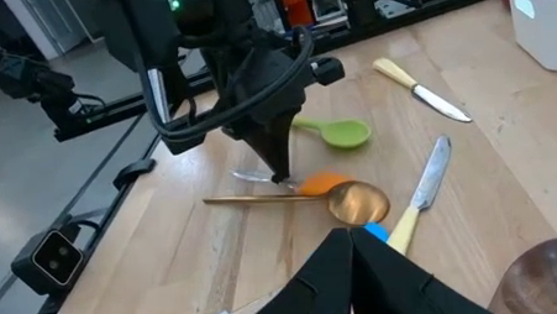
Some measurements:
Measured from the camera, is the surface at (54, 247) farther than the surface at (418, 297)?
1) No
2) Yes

2) Yes

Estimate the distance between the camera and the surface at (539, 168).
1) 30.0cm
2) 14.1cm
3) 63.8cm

1) 30.0cm

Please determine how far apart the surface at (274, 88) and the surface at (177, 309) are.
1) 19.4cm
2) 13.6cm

1) 19.4cm

